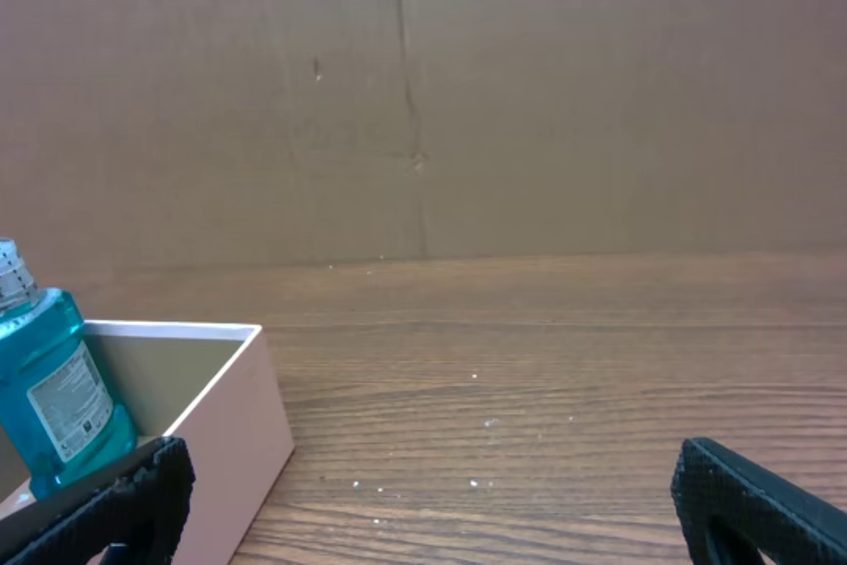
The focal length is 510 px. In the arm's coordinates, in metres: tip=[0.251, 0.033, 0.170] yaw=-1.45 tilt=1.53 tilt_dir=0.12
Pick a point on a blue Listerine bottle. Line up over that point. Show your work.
Blue Listerine bottle: pixel (24, 363)
Going straight down, the gripper lands: below the picture
Gap right in the picture ≈ -0.236 m
Gap up in the picture ≈ 0.164 m
Picture right, in the arm's axes = (cos(yaw), sin(yaw)) = (cos(-1.45), sin(-1.45)) = (0.121, -0.993)
Picture up, in the arm's axes = (-sin(yaw), cos(yaw)) = (0.993, 0.121)
Move = gap right · picture right + gap up · picture up = -0.236 · (0.121, -0.993) + 0.164 · (0.993, 0.121) = (0.134, 0.254) m
New position = tip + move = (0.251, 0.033) + (0.134, 0.254) = (0.385, 0.287) m
Distance to move = √(0.134² + 0.254²) = 0.287 m
Lined up to begin with (within 0.02 m)? 0.287 ≥ 0.02, so no
